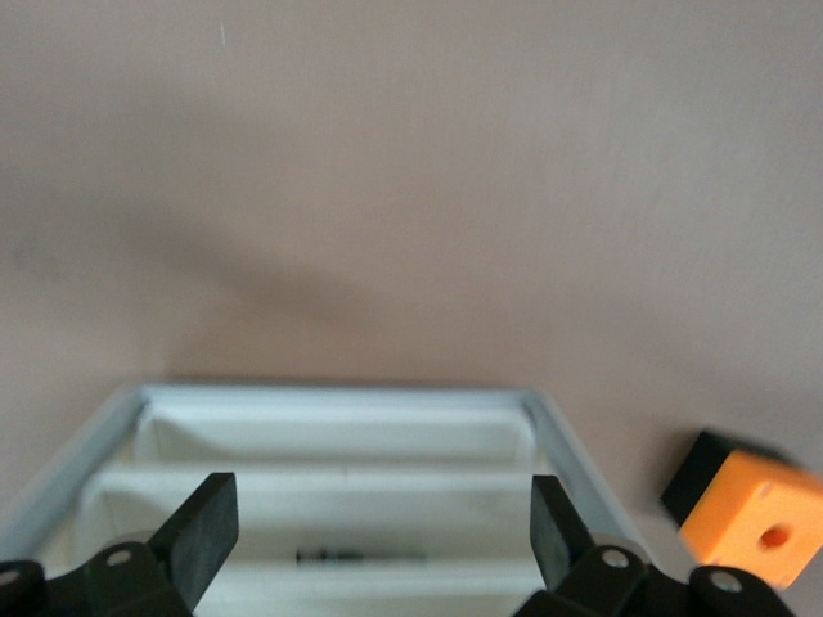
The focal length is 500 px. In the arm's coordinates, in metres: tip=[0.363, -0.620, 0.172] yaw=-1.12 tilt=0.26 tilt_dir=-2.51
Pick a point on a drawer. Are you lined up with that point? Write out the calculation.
Drawer: at (336, 442)
Where the gripper would land: (386, 315)
Error right in the picture ≈ -0.037 m
Error up in the picture ≈ -0.083 m
Picture right, in the arm's axes = (cos(yaw), sin(yaw)) = (cos(-1.12), sin(-1.12)) = (0.436, -0.900)
Picture up, in the arm's axes = (-sin(yaw), cos(yaw)) = (0.900, 0.436)
Move = error right · picture right + error up · picture up = -0.037 · (0.436, -0.900) + (-0.083) · (0.900, 0.436) = (-0.091, -0.003) m
New position = tip + move = (0.363, -0.620) + (-0.091, -0.003) = (0.272, -0.623) m
Length of the move = √((-0.091)² + (-0.003)²) = 0.091 m
Lined up (within 0.02 m)? 0.091 ≥ 0.02, so no
